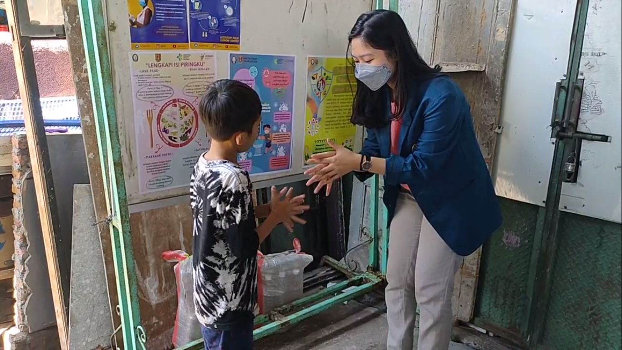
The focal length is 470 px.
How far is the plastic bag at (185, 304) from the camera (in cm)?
180.3
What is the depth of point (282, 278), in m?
2.13
